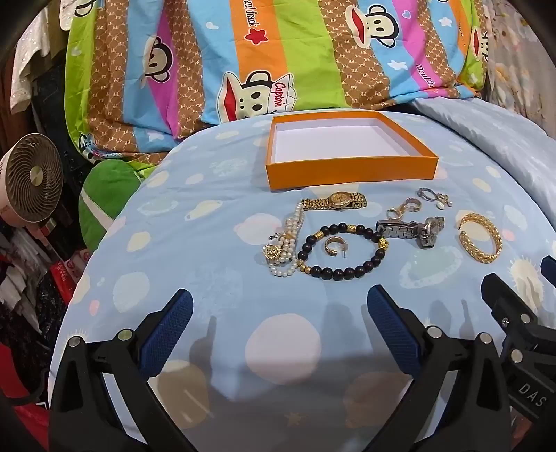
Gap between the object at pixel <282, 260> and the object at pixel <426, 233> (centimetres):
6.2
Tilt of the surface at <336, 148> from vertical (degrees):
89
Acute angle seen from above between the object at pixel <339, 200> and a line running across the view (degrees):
12
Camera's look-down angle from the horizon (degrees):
44
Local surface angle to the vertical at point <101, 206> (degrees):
34
